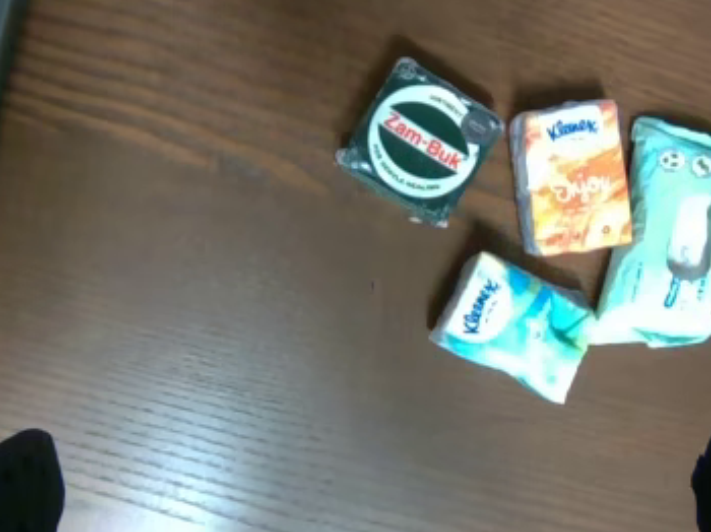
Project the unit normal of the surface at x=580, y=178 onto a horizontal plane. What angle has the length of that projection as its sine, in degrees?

4 degrees

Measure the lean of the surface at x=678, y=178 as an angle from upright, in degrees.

68 degrees

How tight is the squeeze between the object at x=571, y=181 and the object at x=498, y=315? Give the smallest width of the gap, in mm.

13 mm

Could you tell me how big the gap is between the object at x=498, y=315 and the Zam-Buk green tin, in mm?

21 mm

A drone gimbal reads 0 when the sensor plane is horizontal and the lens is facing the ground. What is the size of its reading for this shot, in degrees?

7 degrees

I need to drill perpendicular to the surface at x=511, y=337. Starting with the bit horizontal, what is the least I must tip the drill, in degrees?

84 degrees

